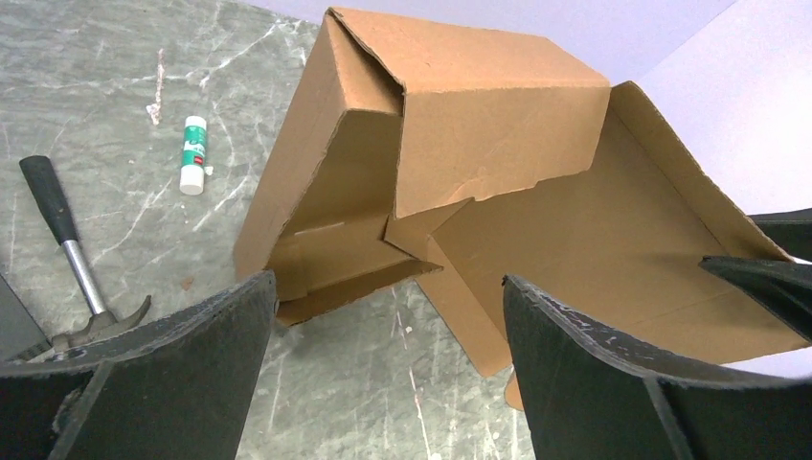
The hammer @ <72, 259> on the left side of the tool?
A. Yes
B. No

A

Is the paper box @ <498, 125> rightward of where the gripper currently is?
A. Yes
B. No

A

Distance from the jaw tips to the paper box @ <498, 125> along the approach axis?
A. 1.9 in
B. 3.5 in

B

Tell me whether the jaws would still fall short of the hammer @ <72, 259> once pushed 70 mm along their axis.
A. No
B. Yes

B

